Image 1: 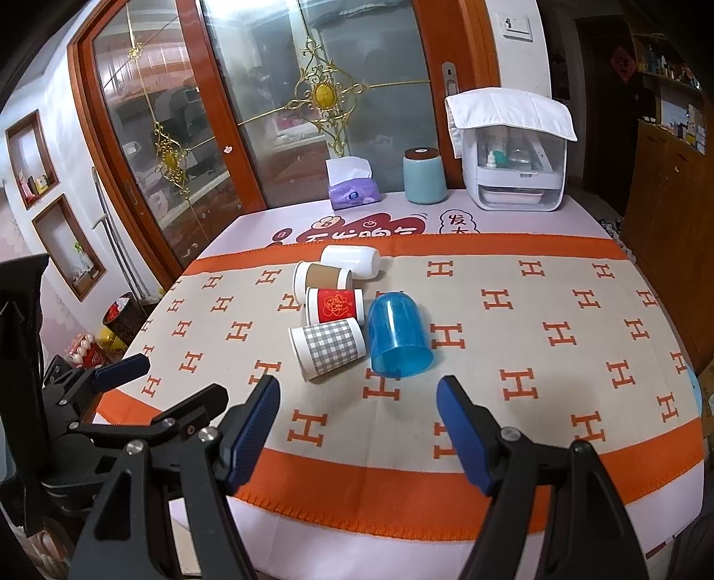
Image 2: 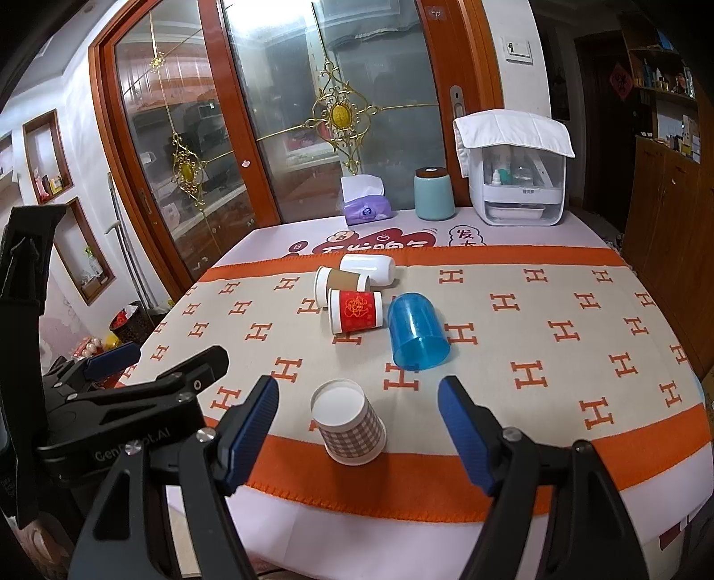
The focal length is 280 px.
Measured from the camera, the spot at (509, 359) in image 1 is 12 inches away.
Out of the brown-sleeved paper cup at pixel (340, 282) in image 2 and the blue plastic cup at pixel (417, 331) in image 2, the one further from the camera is the brown-sleeved paper cup.
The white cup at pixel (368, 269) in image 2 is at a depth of 19 inches.
